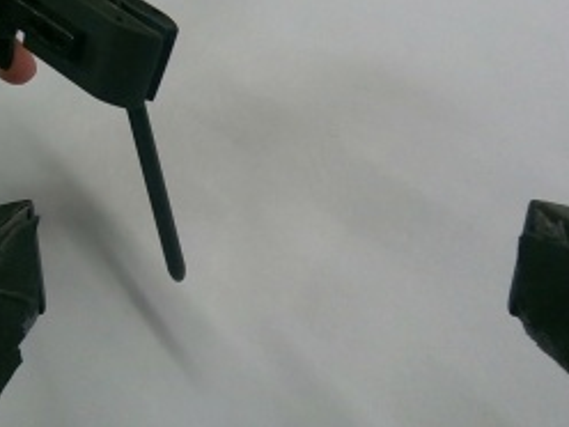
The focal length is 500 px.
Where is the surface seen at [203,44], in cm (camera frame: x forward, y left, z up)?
(34.7, 5.8, 12.0)

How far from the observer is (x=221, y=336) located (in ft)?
0.681

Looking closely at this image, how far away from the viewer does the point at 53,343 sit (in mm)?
218

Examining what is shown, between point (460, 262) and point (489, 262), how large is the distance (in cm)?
1.1

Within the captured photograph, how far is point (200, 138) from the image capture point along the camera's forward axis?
0.287 m

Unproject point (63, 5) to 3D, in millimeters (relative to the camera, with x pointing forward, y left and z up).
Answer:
(127, 60, 56)

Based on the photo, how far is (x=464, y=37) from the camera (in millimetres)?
301

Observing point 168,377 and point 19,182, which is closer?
point 168,377

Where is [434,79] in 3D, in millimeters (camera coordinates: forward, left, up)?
(283, -82, 74)

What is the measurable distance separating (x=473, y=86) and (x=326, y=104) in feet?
0.252

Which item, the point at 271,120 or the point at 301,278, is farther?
the point at 271,120

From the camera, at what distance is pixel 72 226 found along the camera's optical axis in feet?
0.859

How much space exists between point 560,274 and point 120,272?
0.198 meters

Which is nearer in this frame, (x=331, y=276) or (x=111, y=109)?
(x=331, y=276)

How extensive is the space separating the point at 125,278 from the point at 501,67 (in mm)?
226

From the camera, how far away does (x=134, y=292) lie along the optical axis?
0.228m

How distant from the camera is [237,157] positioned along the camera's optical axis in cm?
27.2

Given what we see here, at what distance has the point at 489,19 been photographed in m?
0.308

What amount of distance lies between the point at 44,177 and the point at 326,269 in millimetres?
185

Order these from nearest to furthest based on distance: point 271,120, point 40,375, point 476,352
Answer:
point 476,352 → point 40,375 → point 271,120

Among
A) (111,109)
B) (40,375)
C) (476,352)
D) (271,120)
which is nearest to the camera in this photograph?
(476,352)

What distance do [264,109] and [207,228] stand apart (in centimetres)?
8.8

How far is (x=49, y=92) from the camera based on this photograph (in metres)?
0.346
